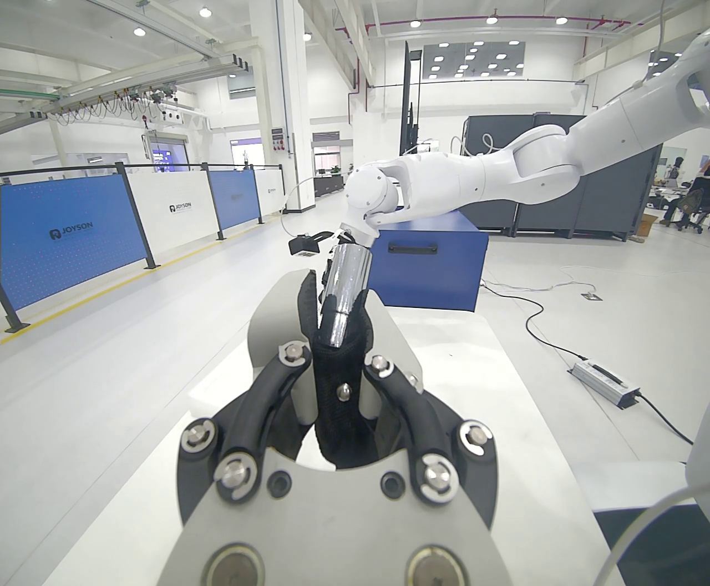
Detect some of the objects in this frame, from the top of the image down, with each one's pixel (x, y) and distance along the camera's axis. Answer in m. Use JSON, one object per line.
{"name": "white barrier panel", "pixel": [269, 183], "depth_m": 5.850}
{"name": "dark gray cabinet", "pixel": [323, 185], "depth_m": 7.747}
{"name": "blue barrier panel", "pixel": [236, 197], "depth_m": 4.783}
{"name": "dark gray cabinet", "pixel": [611, 200], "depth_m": 3.339}
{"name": "white barrier panel", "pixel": [176, 209], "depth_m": 3.522}
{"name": "blue metal cabinet", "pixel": [436, 262], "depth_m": 0.769}
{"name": "silver power adapter", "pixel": [622, 393], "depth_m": 1.088}

